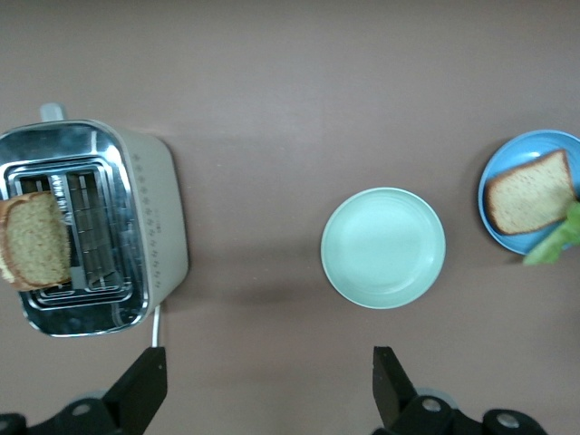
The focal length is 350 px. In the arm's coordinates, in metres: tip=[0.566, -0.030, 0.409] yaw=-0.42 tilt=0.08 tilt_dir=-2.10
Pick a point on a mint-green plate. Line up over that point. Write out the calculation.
Mint-green plate: pixel (383, 237)
Going straight down, the gripper lands at: (288, 217)
Error right in the picture ≈ 0.156 m
Error up in the picture ≈ -0.035 m
Picture right, in the arm's axes = (cos(yaw), sin(yaw)) = (cos(-0.42), sin(-0.42)) = (0.913, -0.408)
Picture up, in the arm's axes = (-sin(yaw), cos(yaw)) = (0.408, 0.913)
Move = error right × picture right + error up × picture up = 0.156 × (0.913, -0.408) + (-0.035) × (0.408, 0.913) = (0.128, -0.096) m
New position = tip + move = (0.566, -0.030) + (0.128, -0.096) = (0.694, -0.126) m
Distance to move = √(0.128² + (-0.096)²) = 0.160 m
Lined up before moving (within 0.02 m)? 0.160 ≥ 0.02, so no
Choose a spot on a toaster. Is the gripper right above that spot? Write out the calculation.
Toaster: pixel (110, 176)
Going straight down, the gripper lands at: (288, 217)
Error right in the picture ≈ -0.191 m
Error up in the picture ≈ 0.079 m
Picture right, in the arm's axes = (cos(yaw), sin(yaw)) = (cos(-0.42), sin(-0.42)) = (0.913, -0.408)
Picture up, in the arm's axes = (-sin(yaw), cos(yaw)) = (0.408, 0.913)
Move = error right × picture right + error up × picture up = -0.191 × (0.913, -0.408) + 0.079 × (0.408, 0.913) = (-0.142, 0.150) m
New position = tip + move = (0.566, -0.030) + (-0.142, 0.150) = (0.424, 0.120) m
Distance to move = √((-0.142)² + 0.150²) = 0.207 m
Lined up (within 0.02 m)? 0.207 ≥ 0.02, so no
